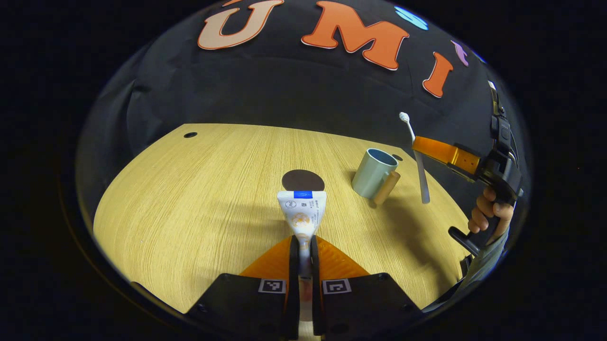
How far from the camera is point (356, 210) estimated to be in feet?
0.99

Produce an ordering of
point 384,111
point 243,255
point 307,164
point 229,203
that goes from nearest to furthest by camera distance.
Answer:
point 243,255
point 229,203
point 307,164
point 384,111

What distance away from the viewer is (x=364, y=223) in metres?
0.27

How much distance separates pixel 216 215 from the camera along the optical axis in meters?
0.23

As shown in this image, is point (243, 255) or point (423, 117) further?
point (423, 117)

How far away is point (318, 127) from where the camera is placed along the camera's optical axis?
0.65 meters

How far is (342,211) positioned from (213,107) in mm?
658

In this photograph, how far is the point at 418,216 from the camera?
30.7cm

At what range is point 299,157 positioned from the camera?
1.463ft

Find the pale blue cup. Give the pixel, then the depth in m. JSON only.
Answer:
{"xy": [374, 172], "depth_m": 0.297}

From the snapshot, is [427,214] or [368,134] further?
[368,134]

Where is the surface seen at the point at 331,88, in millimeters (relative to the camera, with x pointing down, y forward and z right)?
(-398, 524, 113)

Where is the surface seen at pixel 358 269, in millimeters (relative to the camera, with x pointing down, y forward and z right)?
(68, 73, 34)

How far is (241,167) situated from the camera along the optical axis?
36.0 centimetres

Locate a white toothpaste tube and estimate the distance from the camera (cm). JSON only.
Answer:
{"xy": [301, 213], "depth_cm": 13.3}

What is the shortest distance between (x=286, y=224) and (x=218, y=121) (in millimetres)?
592

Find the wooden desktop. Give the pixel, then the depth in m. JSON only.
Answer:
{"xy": [199, 199], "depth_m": 0.249}

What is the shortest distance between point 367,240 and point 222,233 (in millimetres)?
254

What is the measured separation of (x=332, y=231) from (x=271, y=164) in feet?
0.80

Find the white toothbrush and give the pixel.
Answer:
[423,183]

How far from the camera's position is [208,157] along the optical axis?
36.8 cm

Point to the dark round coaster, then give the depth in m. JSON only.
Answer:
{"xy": [303, 180], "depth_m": 0.356}
